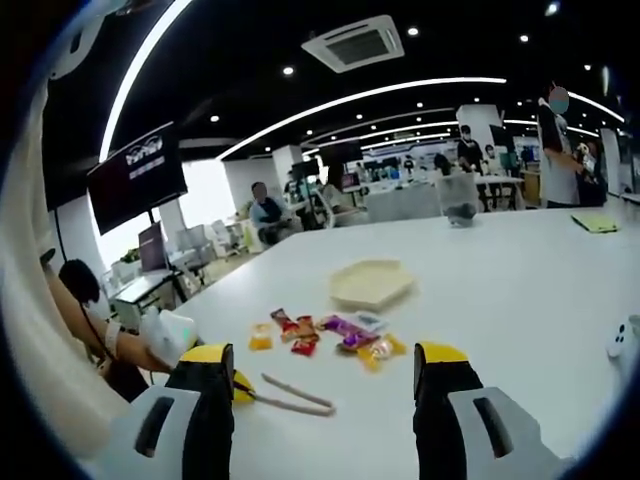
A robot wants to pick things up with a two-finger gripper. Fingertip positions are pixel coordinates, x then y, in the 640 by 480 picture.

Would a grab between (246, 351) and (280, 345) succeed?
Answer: No

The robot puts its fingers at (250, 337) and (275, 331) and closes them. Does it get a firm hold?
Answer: Yes

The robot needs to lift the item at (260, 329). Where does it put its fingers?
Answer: [[247, 338], [279, 330]]

